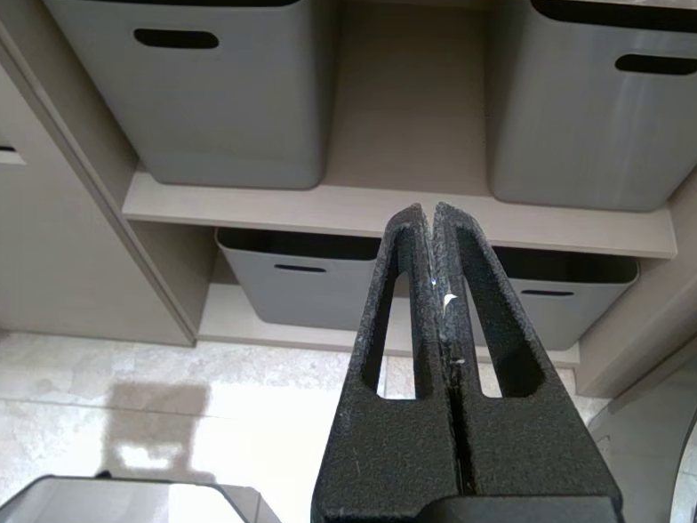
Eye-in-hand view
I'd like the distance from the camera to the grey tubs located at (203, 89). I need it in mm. Estimated at 598 mm.
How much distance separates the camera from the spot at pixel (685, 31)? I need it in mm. Maybe 472 mm.
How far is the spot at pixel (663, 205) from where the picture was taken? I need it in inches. 29.0 in from the camera.
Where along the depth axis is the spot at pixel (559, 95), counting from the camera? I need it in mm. Depth: 553 mm.
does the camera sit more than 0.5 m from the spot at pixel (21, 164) Yes
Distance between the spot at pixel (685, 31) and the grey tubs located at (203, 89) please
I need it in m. Just about 0.461 m.
